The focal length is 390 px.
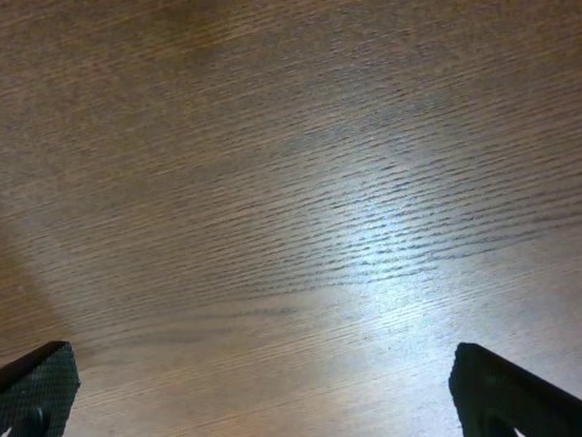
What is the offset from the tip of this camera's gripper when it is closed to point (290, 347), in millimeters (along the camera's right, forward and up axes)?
(7, 126, -38)

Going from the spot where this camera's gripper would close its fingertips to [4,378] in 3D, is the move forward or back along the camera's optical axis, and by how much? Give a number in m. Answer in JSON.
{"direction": "back", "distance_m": 0.026}

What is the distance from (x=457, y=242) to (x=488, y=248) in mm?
19

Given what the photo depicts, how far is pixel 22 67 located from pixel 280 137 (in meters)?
0.095

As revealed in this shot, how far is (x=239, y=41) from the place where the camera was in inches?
5.41

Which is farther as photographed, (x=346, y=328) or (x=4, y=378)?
(x=346, y=328)

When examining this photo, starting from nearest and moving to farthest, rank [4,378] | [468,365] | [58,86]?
[4,378] → [468,365] → [58,86]

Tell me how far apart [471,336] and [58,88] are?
9.88 inches

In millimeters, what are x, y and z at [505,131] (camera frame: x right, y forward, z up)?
(93, 178, 38)

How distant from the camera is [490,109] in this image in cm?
17.1

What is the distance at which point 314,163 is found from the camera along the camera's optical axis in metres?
0.167

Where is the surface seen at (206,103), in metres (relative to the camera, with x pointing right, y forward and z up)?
(-0.032, 0.146, 0.043)

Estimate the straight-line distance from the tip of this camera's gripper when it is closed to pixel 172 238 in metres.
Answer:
0.093

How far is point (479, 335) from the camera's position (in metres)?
0.247

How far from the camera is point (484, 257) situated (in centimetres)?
21.5

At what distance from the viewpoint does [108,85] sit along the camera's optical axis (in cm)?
13.5

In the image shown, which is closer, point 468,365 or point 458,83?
point 468,365

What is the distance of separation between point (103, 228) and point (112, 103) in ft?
0.178

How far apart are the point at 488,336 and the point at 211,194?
193 millimetres

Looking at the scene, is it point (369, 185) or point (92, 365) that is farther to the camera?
point (92, 365)

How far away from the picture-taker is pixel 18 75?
0.127m

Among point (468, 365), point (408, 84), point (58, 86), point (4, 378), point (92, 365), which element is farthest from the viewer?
point (92, 365)

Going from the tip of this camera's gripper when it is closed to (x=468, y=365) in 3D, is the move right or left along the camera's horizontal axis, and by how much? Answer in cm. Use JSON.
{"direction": "right", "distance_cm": 4.7}

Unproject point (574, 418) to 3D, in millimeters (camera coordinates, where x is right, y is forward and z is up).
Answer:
(43, 64, -31)

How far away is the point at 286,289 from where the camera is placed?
199 mm

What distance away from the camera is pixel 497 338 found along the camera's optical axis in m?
0.251

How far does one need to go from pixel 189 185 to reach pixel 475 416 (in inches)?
4.85
